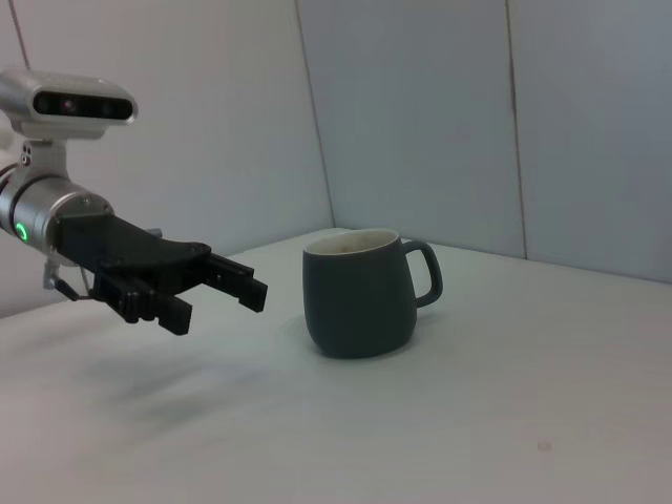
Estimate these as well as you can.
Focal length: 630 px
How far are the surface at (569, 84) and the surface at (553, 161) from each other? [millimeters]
76 mm
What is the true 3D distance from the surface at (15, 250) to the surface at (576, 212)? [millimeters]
658 mm
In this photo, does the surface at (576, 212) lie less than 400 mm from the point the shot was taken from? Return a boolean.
false
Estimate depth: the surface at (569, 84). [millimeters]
601 mm
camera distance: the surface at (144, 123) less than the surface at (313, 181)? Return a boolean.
true
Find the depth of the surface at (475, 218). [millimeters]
751 mm
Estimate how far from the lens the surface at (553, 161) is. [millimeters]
637 mm
